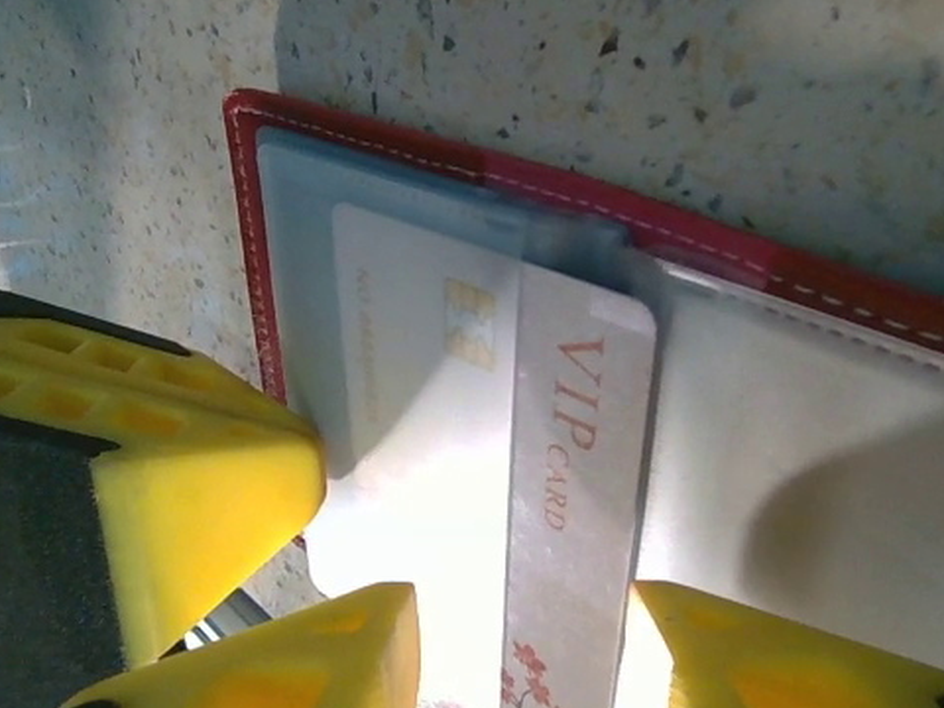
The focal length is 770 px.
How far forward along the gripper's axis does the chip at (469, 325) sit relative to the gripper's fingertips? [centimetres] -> 2.2
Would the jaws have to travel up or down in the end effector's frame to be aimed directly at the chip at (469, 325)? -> up
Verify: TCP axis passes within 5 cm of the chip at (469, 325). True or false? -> true
